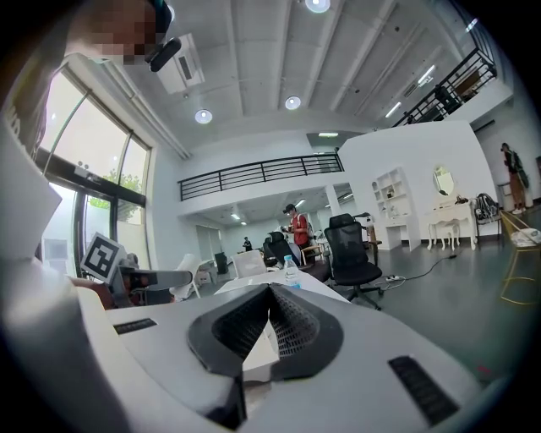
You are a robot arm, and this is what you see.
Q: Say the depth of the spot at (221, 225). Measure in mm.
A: Its depth is about 5118 millimeters.
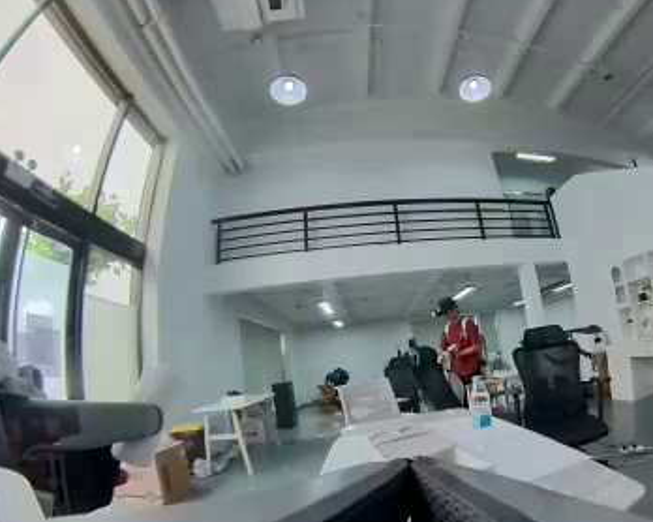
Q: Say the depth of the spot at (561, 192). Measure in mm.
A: Its depth is about 3678 millimeters.
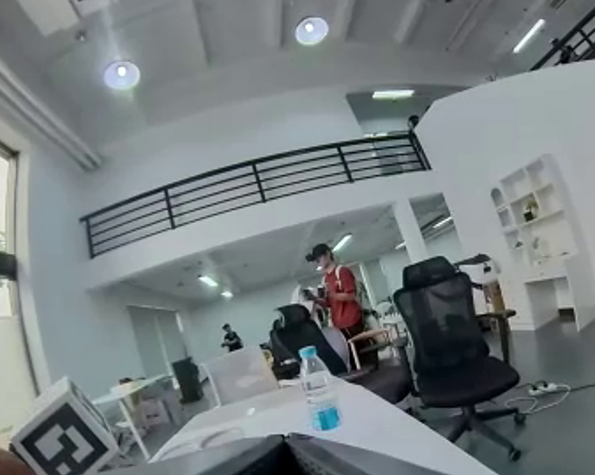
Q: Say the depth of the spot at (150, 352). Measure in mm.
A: Its depth is about 4097 millimeters.
